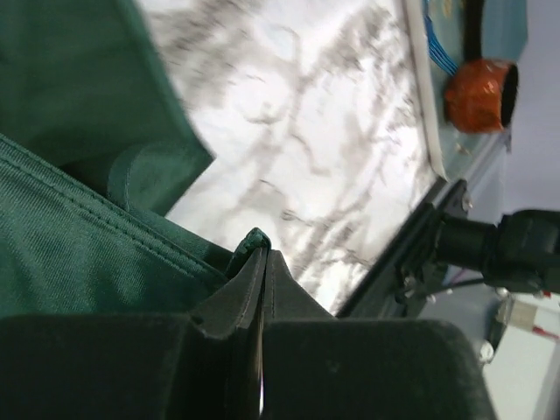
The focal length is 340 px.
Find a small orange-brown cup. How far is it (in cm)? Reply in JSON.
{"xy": [481, 92], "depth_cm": 34.9}
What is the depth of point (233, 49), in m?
0.194
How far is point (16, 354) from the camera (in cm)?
3.2
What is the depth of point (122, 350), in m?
0.032
